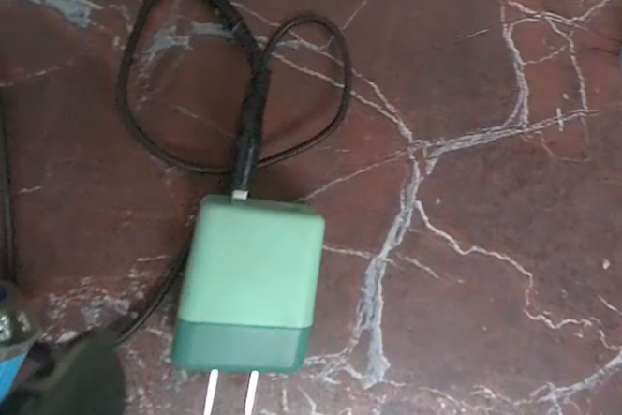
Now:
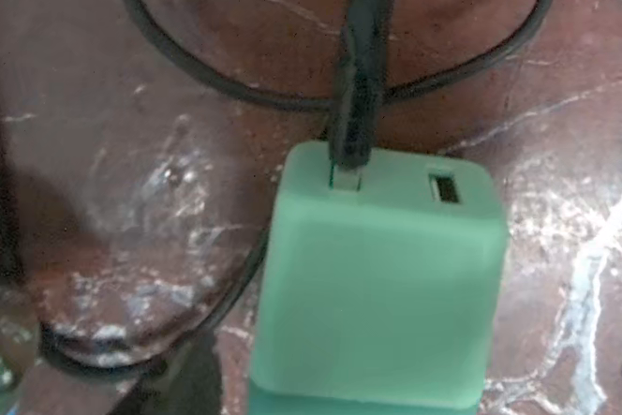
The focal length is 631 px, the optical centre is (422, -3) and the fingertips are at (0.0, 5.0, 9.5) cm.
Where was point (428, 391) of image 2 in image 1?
[283, 319]
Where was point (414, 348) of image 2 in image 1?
[275, 294]
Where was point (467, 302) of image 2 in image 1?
[306, 267]
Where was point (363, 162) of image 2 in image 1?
[249, 187]
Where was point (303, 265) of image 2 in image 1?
[214, 243]
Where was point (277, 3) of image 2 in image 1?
[197, 118]
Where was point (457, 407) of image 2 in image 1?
[297, 329]
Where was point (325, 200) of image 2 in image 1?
[227, 205]
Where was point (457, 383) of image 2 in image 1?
[301, 314]
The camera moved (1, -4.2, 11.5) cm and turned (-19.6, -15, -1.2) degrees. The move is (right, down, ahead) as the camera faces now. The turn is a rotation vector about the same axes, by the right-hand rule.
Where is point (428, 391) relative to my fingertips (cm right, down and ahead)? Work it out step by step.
Match in image 1: (283, 319)
Lens distortion: small
With the camera's turn undone = (283, 319) rotated by (19.6, 15, 1.2) degrees = (453, 74)
Parallax in y = 74 - 391 = -317 px
Pixels from centre = 74 - (-3) = 77 px
Depth = (focal length * move down - pixels from centre * move ahead) / parallax = (631 * (-4.2) - 77 * 11.5) / (-317) = (-2650.2 - 885.5) / (-317) = -3535.7 / (-317) = 11.2 cm
Right of the camera: about 0.1 cm
Down from the camera: about 6.6 cm
From the fingertips = (right, down, depth) - fingertips = (0.1, 6.6, 11.2) - (0.0, 5.0, 9.5) = (0.1, 1.6, 1.7) cm
Between the fingers? no
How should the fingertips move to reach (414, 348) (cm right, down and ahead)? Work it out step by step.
Match in image 1: (275, 294)
Lens distortion: small
With the camera's turn undone = (275, 294) rotated by (19.6, 15, 1.2) degrees = (446, 53)
Parallax in y = 53 - 348 = -295 px
Pixels from centre = 53 - (-3) = 56 px
Depth = (focal length * move down - pixels from centre * move ahead) / parallax = (631 * (-4.2) - 56 * 11.5) / (-295) = (-2650.2 - 644) / (-295) = -3294.2 / (-295) = 11.2 cm
Right of the camera: about -0.1 cm
Down from the camera: about 5.8 cm
From the fingertips = (right, down, depth) - fingertips = (-0.1, 5.8, 11.2) - (0.0, 5.0, 9.5) = (-0.1, 0.8, 1.7) cm
Between the fingers? maybe
